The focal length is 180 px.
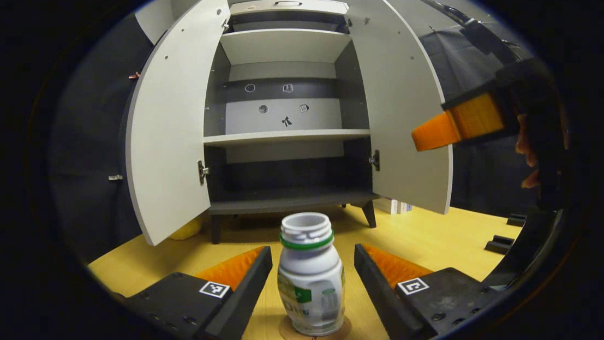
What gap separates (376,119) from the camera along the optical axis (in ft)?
1.390

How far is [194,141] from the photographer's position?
13.92 inches

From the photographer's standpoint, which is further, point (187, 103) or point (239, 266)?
point (187, 103)

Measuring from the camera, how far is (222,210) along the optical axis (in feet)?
1.355

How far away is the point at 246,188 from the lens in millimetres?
681

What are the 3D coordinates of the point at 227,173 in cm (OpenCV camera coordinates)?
(-29.2, 1.8, 63.9)

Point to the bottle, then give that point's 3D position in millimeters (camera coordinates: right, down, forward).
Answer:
(311, 278), at (6, 89, 104)

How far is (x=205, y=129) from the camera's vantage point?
0.449 m

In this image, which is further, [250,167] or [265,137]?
[250,167]

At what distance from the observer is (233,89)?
651mm

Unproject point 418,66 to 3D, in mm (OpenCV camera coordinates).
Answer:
(228, -232, 229)

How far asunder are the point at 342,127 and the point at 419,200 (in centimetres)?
51.4

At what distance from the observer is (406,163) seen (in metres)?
0.332

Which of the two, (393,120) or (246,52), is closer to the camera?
(393,120)

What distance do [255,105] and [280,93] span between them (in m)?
0.121

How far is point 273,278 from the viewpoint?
297 mm

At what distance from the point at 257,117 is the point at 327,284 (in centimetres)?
69.9

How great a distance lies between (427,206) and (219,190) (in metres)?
0.580
